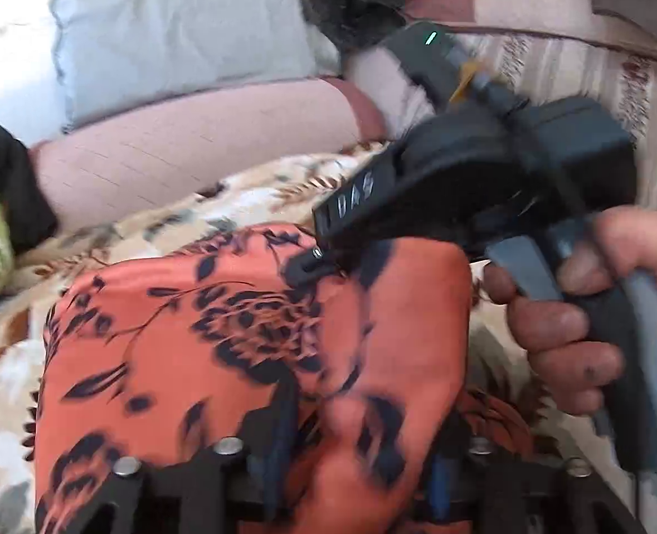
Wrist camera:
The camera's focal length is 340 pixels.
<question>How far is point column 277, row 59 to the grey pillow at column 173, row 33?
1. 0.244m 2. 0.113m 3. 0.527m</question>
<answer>1. 0.244m</answer>
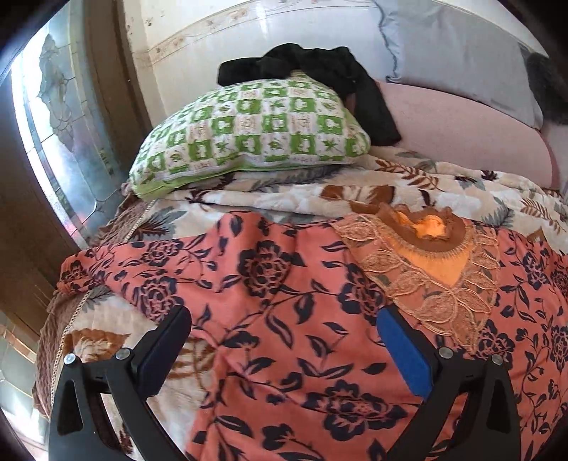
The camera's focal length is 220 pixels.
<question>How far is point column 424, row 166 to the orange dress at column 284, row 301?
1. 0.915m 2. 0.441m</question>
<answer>2. 0.441m</answer>
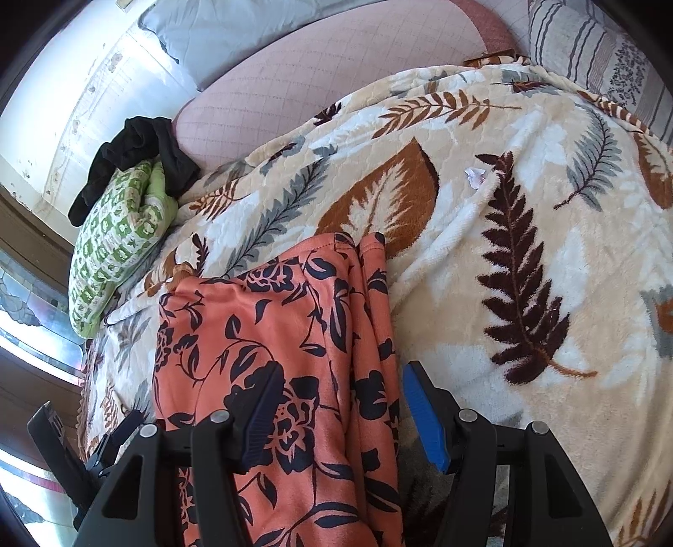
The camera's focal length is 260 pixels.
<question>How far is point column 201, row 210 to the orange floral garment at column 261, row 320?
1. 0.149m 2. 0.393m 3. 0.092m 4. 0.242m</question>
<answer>2. 0.393m</answer>
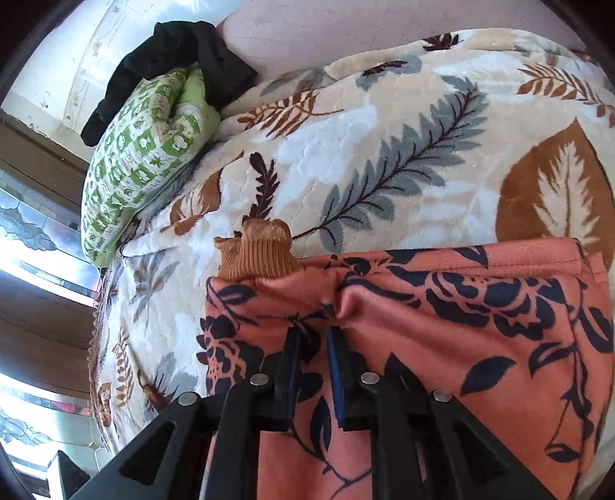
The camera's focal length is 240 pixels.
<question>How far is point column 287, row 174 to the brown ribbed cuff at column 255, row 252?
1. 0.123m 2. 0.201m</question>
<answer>1. 0.123m</answer>
